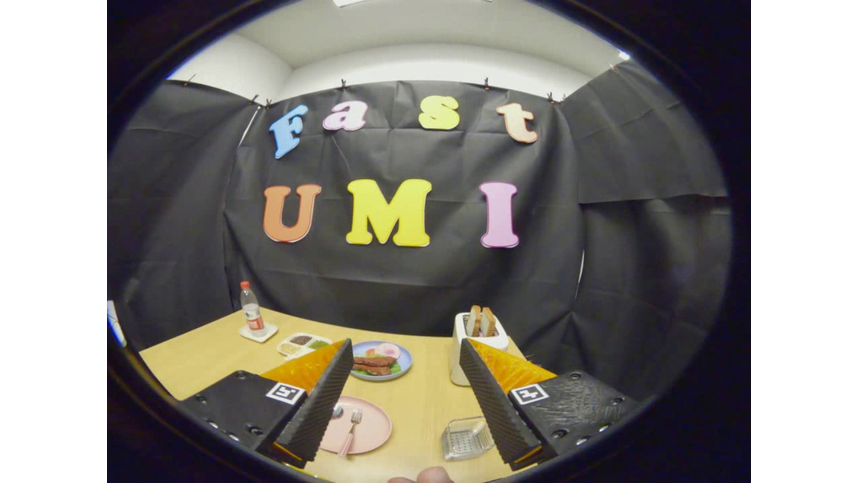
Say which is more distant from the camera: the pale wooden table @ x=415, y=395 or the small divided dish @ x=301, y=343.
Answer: The small divided dish.
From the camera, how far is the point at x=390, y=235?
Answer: 86.8 cm.
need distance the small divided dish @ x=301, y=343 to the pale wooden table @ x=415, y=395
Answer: 39.1 cm.
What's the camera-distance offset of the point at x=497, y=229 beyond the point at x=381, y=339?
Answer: 22.0 cm.
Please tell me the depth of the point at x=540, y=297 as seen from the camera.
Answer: 84.3 cm.
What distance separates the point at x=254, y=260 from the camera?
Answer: 77.6 cm.
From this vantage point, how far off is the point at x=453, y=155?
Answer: 91.3 cm.
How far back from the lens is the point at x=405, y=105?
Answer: 89.4 cm.
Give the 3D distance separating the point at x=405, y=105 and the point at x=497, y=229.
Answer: 83.9 cm.
